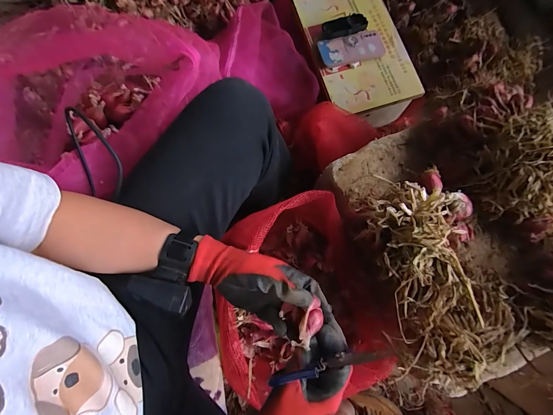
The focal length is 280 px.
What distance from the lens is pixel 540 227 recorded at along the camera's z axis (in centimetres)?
45.1

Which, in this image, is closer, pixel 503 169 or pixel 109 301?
pixel 109 301

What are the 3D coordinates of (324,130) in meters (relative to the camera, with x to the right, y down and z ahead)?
(0.102, -0.162, 0.583)

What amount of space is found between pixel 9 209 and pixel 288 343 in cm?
43.2

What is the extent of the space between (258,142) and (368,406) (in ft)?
2.24

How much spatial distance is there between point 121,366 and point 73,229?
14.7cm

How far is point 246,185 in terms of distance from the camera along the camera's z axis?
1.335ft

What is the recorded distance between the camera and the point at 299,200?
0.46 meters

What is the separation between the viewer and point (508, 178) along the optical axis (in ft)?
1.39

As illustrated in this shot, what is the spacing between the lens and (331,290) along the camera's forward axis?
503 mm

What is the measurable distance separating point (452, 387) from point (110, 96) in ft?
2.51

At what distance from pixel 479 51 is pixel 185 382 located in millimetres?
1037

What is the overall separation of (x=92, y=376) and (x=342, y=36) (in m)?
0.83

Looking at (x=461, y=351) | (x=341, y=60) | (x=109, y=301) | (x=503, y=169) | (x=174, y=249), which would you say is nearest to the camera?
(x=109, y=301)

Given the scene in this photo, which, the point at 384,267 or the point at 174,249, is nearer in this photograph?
the point at 174,249

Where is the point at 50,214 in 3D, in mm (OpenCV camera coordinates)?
(-228, 7, 278)

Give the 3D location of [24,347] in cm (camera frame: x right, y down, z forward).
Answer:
(-16.4, 9.1, 18.0)

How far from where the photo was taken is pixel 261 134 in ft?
1.23

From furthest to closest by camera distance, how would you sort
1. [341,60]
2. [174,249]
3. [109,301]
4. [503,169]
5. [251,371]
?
1. [341,60]
2. [251,371]
3. [503,169]
4. [174,249]
5. [109,301]

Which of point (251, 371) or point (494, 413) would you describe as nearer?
point (251, 371)

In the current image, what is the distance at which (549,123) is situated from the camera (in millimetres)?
406

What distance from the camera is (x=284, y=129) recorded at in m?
0.76

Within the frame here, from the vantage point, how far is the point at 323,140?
585 millimetres
